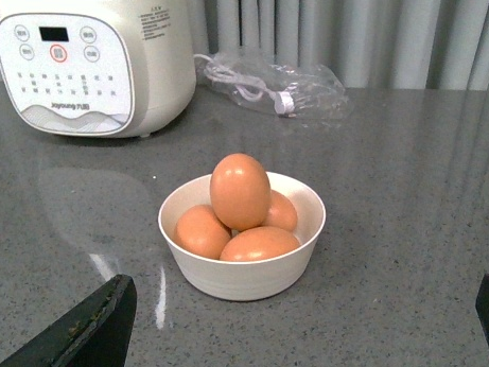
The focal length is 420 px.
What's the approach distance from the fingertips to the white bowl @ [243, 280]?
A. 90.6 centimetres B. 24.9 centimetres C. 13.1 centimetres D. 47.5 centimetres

C

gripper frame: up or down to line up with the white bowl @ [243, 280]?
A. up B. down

B

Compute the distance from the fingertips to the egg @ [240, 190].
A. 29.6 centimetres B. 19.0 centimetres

B

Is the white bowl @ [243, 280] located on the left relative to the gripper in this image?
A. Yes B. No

A

